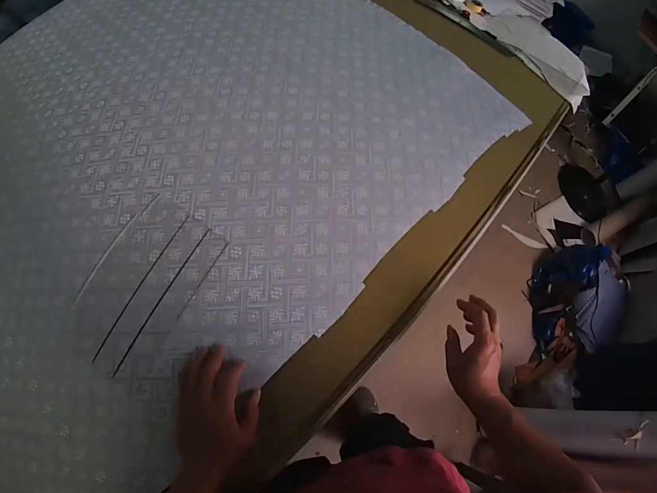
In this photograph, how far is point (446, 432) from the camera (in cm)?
130.1

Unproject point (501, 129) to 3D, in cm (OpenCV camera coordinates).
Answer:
(35.9, -24.8, 72.8)

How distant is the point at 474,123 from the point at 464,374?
1.659 ft

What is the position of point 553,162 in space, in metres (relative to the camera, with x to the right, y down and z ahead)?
(1.373, -0.537, 2.058)

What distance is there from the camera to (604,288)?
1415mm

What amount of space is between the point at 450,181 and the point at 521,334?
1214 millimetres

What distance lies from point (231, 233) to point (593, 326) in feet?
5.022

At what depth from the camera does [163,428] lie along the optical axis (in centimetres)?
44.0

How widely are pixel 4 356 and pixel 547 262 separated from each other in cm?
201.5

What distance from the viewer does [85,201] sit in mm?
543

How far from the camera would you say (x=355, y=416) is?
124.4 centimetres

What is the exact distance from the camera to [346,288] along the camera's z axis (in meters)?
0.553

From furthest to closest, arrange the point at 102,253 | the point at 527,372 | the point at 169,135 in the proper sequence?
the point at 527,372, the point at 169,135, the point at 102,253

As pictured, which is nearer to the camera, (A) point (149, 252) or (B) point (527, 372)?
(A) point (149, 252)

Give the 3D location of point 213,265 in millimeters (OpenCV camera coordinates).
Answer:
(-164, 25, 537)

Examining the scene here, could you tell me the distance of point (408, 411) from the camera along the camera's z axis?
1297 millimetres

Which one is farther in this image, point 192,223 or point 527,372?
point 527,372

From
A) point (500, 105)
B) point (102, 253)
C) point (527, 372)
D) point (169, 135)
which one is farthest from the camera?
point (527, 372)

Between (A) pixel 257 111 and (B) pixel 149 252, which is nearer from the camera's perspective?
(B) pixel 149 252

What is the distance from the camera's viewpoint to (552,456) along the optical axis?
33.2 centimetres

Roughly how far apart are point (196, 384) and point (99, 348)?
16.3cm

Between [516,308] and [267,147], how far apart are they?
1440 millimetres

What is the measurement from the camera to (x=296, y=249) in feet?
1.848
